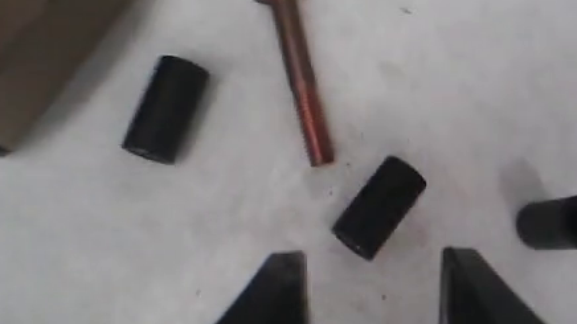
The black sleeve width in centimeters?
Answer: about 1.5 centimeters
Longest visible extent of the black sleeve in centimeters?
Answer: about 3.1 centimeters
